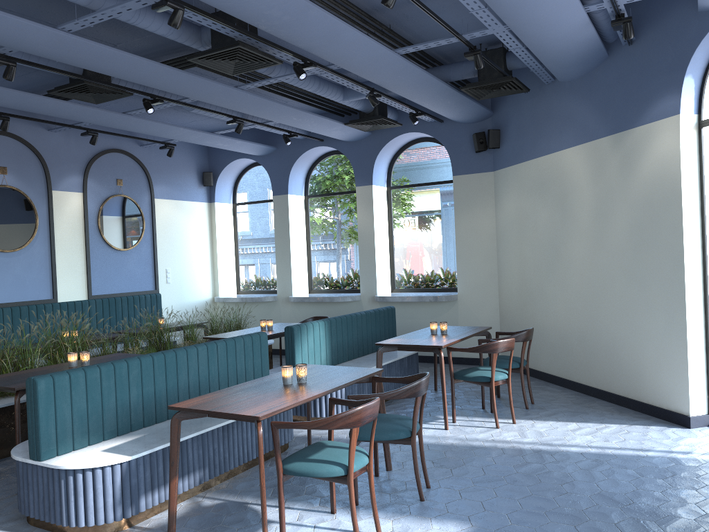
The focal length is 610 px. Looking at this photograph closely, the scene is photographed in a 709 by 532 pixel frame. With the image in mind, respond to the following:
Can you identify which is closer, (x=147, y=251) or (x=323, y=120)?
(x=323, y=120)

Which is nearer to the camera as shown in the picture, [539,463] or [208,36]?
[539,463]

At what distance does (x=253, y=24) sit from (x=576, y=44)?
9.37 ft

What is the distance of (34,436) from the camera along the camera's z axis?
3.67 meters

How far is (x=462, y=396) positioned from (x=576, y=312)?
5.11ft

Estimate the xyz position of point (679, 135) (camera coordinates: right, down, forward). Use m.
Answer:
(2.77, -1.11, 5.23)

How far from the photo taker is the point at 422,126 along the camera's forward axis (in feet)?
29.3

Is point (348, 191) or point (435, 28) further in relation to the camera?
point (348, 191)

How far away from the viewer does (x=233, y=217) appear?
11.4 m

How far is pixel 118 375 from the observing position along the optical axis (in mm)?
4131

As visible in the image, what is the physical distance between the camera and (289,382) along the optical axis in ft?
13.5

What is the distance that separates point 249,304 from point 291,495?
6725 mm

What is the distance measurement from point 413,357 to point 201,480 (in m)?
3.50

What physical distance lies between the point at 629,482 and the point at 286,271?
694cm

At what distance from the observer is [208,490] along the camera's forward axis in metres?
4.29

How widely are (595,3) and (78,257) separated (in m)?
7.23

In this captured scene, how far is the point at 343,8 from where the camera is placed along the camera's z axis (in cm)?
551

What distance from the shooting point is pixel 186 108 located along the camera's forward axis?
7.76 metres

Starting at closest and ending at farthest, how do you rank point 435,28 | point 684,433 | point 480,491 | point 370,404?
point 370,404, point 480,491, point 684,433, point 435,28

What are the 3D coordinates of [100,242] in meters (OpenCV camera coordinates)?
(-3.73, -0.35, 9.02)

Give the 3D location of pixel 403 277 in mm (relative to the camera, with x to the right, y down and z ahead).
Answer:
(772, 181, 9710)

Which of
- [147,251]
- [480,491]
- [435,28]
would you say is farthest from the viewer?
[147,251]

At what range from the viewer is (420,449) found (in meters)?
4.16
